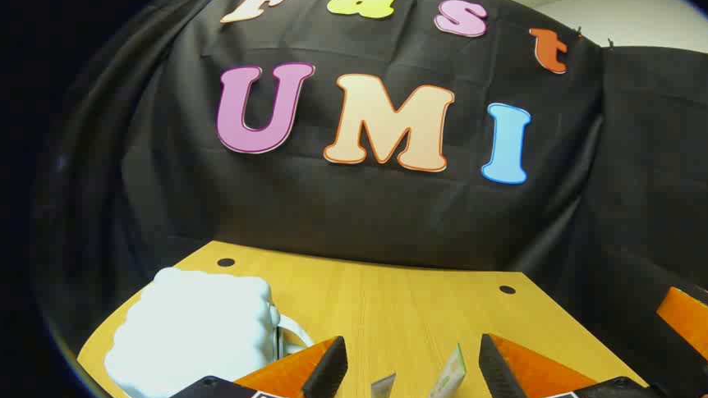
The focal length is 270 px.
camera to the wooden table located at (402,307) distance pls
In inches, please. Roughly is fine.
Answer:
Looks like 24 inches.
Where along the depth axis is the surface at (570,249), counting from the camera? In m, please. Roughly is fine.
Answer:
The surface at (570,249) sits about 0.67 metres away.
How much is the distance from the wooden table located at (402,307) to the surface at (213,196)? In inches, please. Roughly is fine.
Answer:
Roughly 28 inches in a straight line.
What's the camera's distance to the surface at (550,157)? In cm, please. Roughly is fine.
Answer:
The depth is 69 centimetres.
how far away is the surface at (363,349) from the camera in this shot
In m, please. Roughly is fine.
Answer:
Approximately 0.45 metres.
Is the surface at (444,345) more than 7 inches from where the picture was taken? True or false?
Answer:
true
